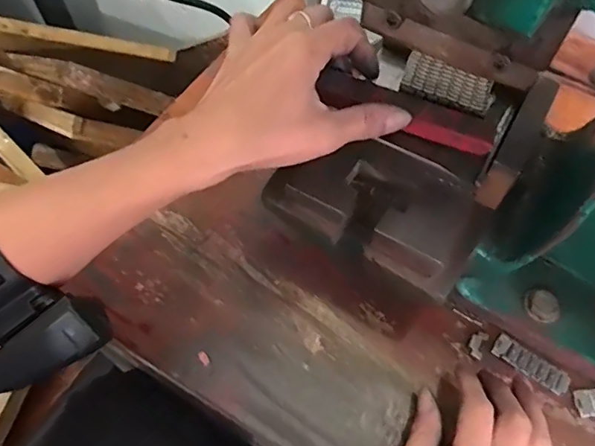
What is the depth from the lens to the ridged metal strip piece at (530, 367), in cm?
35.6
